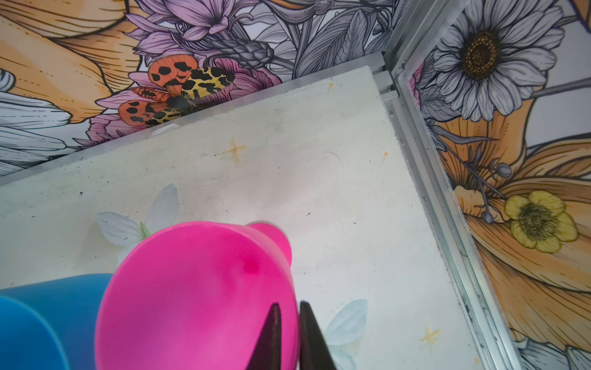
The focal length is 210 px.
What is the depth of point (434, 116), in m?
0.291
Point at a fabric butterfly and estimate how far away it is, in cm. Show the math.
Position in the image: (187, 82)
Edges: (119, 106), (222, 69)
Span in the image = √((222 - 119)² + (106 - 69)²) = 109 px
Actual span ≈ 12.6 cm
Depth = focal length · actual span / span in the image = 210 · 12.6 / 109 = 24.3 cm
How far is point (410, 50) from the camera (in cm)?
27.8
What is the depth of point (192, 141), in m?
0.266
